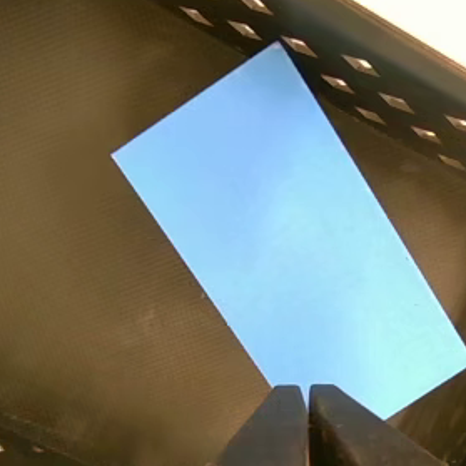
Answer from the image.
What's the minimum gripper opening that fits around the blue block at x=291, y=239? Give it in m. Digits only.
0.046
the depth at the blue block at x=291, y=239? Give it in m. Digits only.
0.157
